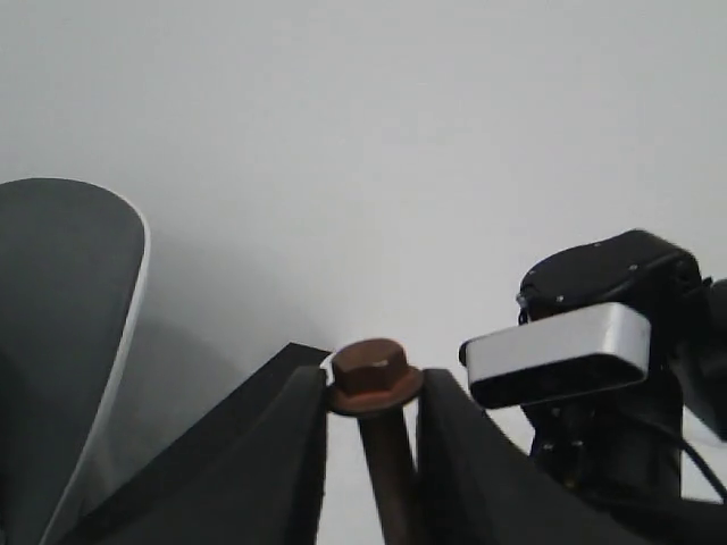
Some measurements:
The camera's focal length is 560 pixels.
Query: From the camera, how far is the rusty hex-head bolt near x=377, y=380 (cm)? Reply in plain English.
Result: The distance from the camera to the rusty hex-head bolt near x=377, y=380 is 10.6 centimeters.
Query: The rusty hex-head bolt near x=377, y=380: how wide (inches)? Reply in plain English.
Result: The estimated width of the rusty hex-head bolt near x=377, y=380 is 0.7 inches.
